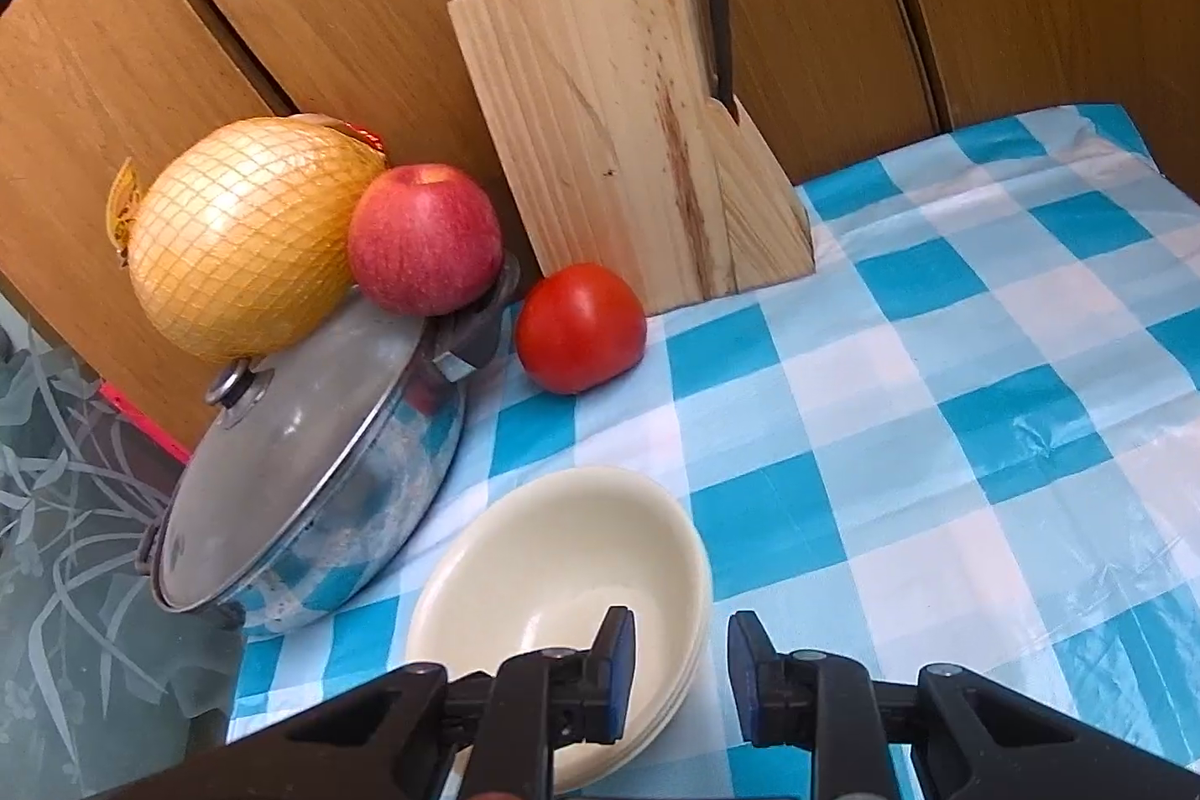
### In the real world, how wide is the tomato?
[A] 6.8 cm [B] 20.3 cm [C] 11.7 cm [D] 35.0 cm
[A] 6.8 cm

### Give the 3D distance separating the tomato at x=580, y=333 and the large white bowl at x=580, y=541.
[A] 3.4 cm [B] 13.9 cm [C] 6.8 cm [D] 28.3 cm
[B] 13.9 cm

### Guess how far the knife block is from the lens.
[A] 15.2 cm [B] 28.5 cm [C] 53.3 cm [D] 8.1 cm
[B] 28.5 cm

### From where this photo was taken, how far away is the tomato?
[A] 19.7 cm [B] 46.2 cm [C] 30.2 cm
[C] 30.2 cm

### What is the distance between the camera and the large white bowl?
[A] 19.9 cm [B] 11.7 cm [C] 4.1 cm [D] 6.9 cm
[A] 19.9 cm

